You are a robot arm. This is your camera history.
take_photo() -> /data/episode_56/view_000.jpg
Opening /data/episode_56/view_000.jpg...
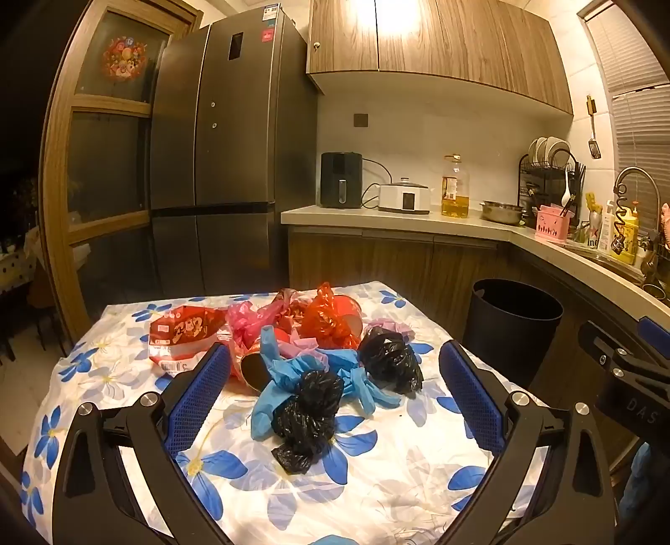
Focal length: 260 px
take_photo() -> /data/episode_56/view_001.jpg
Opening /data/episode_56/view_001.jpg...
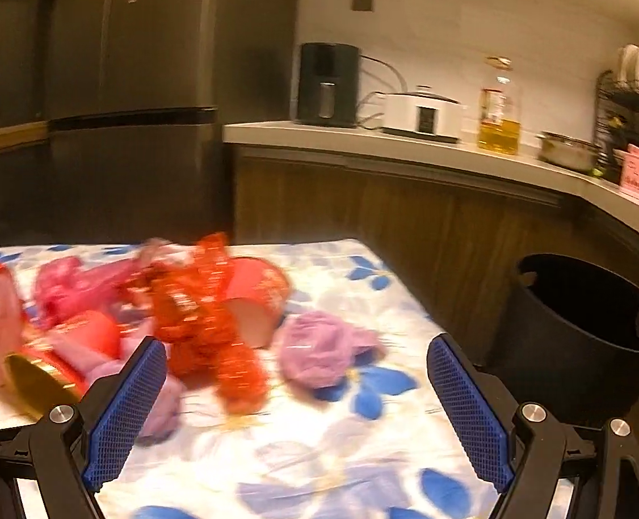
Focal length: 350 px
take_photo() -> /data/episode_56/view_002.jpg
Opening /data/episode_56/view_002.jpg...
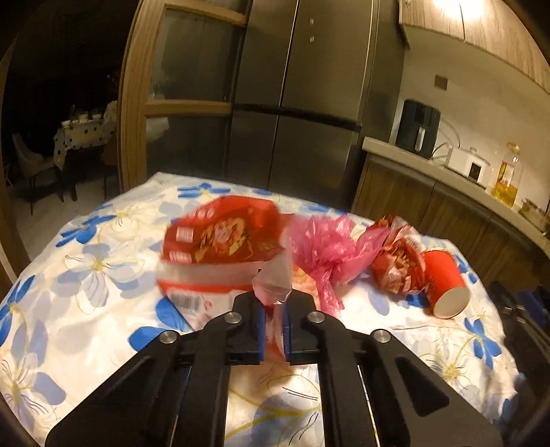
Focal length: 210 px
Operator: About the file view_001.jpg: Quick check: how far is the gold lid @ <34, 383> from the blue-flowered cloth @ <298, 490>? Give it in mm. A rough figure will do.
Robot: Around 179 millimetres, point to point.
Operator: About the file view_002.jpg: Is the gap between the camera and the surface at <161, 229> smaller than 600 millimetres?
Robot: yes
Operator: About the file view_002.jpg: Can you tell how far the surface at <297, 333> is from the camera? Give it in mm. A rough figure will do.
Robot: Somewhere near 74 millimetres.
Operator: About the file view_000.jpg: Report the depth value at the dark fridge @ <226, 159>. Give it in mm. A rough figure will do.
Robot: It's about 889 millimetres away.
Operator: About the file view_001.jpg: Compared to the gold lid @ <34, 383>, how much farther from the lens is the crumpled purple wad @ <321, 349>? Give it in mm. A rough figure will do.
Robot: Around 100 millimetres deeper.
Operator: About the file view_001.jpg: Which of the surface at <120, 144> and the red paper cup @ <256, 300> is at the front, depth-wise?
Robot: The red paper cup @ <256, 300> is nearer the lens.
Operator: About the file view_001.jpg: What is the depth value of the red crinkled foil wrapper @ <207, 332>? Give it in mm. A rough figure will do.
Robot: About 230 millimetres from the camera.
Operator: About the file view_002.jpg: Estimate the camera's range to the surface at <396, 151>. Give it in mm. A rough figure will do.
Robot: It's roughly 686 millimetres from the lens.
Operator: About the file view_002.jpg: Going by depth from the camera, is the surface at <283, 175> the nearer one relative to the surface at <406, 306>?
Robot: no
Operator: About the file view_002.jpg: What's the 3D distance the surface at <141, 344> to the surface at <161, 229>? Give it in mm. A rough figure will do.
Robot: Straight line: 164 millimetres.
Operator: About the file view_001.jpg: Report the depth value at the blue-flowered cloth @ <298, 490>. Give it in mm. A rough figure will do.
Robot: Roughly 178 millimetres.
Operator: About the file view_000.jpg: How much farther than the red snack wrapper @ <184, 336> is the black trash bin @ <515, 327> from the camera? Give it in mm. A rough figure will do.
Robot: By about 55 millimetres.
